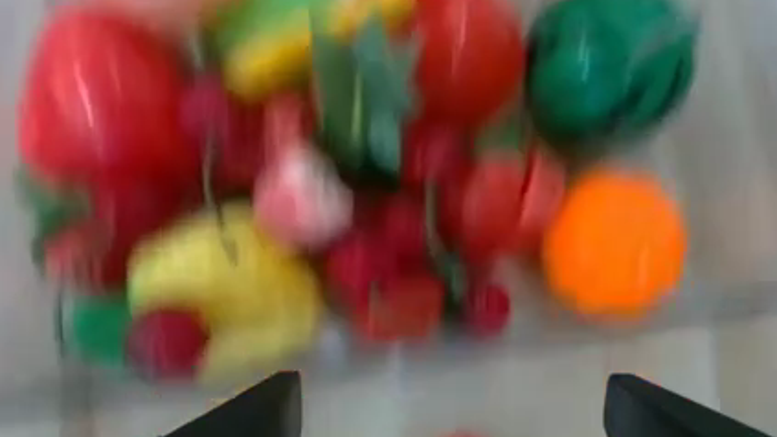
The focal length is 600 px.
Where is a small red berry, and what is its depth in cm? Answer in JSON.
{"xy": [169, 333], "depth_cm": 15.7}
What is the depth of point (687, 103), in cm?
26.0
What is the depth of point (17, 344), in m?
0.201
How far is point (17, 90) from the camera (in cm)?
21.8
